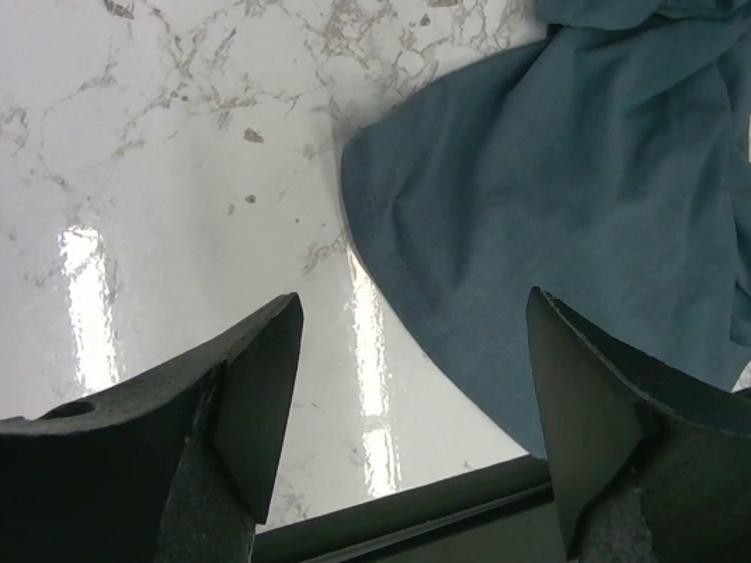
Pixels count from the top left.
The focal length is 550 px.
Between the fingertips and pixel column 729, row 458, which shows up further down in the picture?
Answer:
In the picture, pixel column 729, row 458 appears further down.
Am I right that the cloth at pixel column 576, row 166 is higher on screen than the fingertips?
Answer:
Yes.
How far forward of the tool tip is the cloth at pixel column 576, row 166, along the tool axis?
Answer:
0.162m along the approach axis.
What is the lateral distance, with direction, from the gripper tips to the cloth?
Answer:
Looks like 0.097m to the right.
